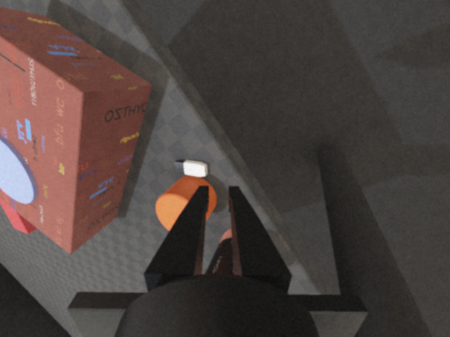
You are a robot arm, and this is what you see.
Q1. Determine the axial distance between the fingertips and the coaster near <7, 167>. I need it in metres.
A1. 0.064 metres

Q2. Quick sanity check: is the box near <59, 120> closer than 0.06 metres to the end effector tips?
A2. No

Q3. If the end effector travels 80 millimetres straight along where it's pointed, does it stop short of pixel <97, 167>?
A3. No

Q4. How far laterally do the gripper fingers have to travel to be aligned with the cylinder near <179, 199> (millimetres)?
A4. 36 millimetres left

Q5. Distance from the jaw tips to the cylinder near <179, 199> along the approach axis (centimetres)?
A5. 3.3 centimetres

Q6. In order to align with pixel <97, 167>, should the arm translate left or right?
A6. Left

